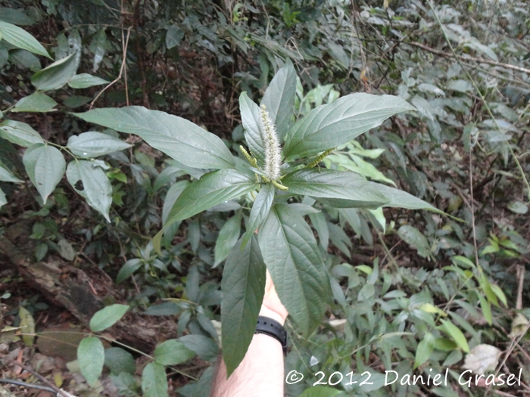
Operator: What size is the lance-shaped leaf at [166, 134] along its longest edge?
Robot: 0.174 metres
